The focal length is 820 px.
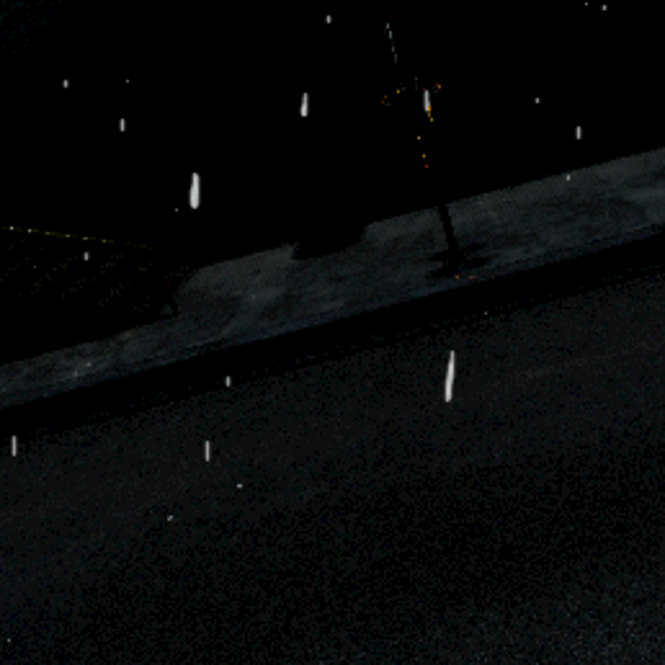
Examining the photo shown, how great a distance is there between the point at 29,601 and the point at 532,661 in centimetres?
367

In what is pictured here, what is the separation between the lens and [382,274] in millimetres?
9971

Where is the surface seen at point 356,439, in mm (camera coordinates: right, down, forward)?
(259, 829, 6851)

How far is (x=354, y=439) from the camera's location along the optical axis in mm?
6867

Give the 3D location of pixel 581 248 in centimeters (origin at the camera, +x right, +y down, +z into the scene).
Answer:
(271, -91, 853)

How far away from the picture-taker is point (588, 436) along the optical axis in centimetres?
568

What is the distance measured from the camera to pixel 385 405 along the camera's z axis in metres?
7.25

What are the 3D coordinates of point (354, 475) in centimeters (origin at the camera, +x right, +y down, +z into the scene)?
(22, 103, 633)

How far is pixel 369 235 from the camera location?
471 inches

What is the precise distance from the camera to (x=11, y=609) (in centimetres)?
629

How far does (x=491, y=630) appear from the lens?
14.3 feet

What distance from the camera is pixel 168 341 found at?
10049mm

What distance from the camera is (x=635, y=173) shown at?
427 inches
